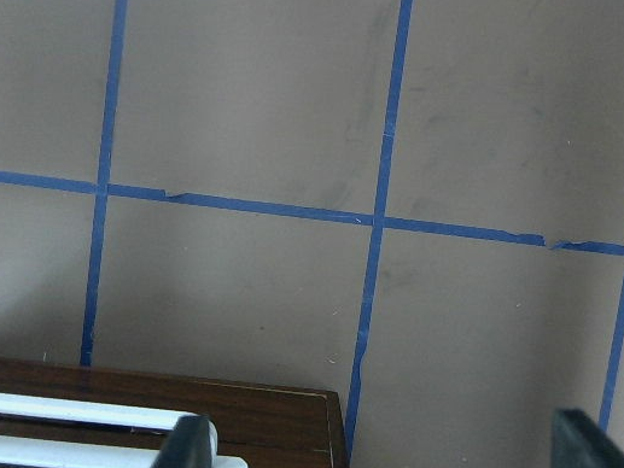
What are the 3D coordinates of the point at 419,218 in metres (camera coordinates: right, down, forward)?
(0.098, -0.014, 0.503)

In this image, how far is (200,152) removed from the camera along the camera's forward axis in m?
0.496

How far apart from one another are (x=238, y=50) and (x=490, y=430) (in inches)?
16.53

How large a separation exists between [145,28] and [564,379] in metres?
0.497

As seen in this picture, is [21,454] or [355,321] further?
[355,321]

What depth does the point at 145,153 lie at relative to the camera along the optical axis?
49.7 centimetres

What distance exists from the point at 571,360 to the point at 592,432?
1.433 feet

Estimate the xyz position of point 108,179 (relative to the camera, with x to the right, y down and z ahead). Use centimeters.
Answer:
(-17.9, -4.9, 49.9)

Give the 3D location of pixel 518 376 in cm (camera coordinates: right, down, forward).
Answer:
(19.4, 13.5, 52.1)

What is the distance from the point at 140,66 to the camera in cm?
48.8

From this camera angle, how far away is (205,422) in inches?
5.62

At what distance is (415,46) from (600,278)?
0.900 ft

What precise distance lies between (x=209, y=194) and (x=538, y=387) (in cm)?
35.5

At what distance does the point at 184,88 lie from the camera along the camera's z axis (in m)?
0.490

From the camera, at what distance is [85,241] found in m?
0.505

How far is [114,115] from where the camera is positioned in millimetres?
493

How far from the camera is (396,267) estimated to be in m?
0.508

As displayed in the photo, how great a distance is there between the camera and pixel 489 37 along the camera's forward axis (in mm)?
485

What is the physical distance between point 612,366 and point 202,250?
0.399 m

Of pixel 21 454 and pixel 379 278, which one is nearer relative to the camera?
pixel 21 454
